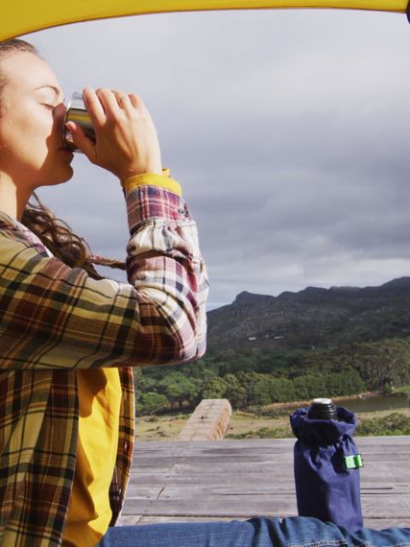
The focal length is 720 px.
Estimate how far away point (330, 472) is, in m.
1.73
